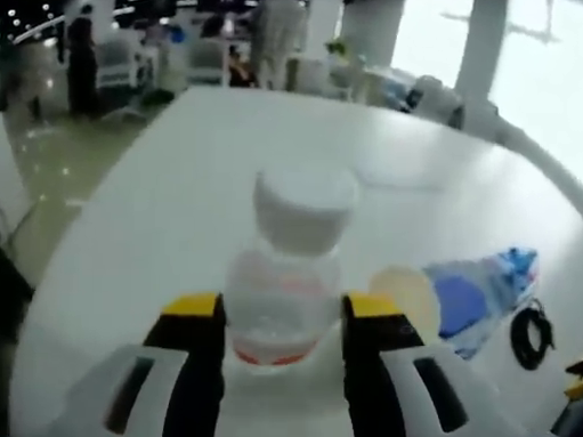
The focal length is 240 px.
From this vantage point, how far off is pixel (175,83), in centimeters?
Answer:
About 264.2 centimeters from the camera.
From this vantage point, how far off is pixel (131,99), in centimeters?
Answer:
About 194.0 centimeters from the camera.
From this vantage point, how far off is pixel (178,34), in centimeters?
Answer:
About 214.5 centimeters from the camera.
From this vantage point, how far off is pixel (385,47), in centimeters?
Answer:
About 338.2 centimeters from the camera.
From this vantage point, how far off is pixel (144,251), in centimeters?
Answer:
About 22.9 centimeters from the camera.
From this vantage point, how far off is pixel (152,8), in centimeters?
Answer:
About 178.0 centimeters from the camera.
